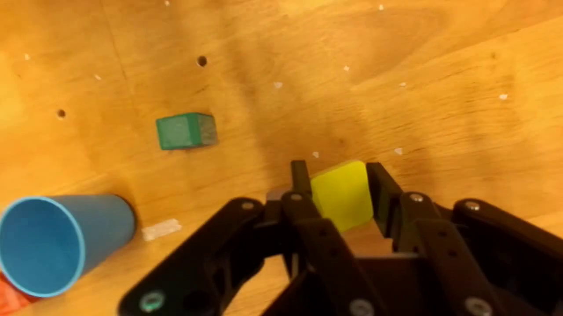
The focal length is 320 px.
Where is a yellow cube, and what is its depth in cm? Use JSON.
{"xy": [345, 198], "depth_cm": 16.1}
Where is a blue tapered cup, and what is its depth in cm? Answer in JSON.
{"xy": [104, 228], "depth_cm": 27.0}
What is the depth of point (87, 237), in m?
0.247
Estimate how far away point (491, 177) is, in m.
0.276
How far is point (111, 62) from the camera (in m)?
0.319
